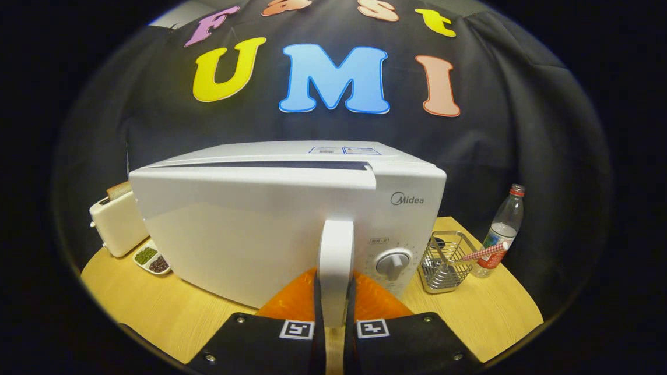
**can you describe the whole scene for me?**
a white midea microwave sits on a light wooden table, with a gripper's orange fingers at its door handle. a toaster and a small dish with green and dark bits in it are on the left, and a wire basket and a plastic bottle are on the right. behind it all is a black cloth with colourful letters spelling fast umi.

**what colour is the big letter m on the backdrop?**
it's blue.

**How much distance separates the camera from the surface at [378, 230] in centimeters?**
15 centimeters

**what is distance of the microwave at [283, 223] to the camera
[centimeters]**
14 centimeters

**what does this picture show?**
it shows a gripper at the handle of a white microwave on a wooden table, in front of a black backdrop with colourful letters.

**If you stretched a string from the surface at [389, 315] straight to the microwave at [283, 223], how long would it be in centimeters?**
11 centimeters

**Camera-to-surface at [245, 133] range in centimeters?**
56 centimeters

